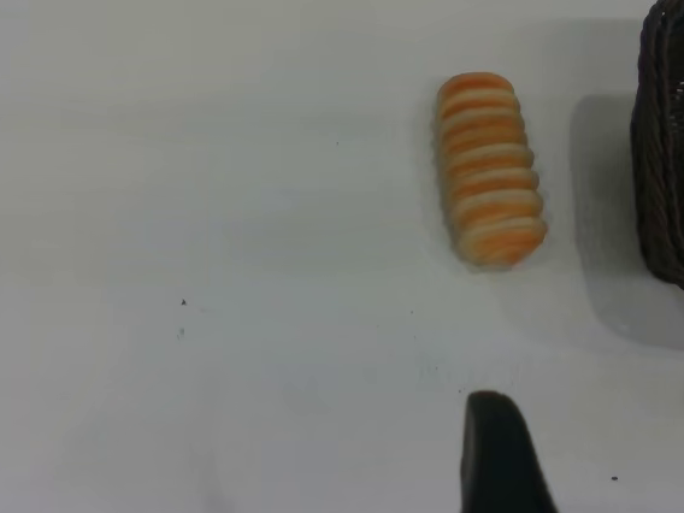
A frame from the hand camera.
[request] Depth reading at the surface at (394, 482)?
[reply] 46.0 cm
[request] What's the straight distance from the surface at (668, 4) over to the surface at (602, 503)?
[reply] 33.3 cm
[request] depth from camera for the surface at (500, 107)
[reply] 53.0 cm
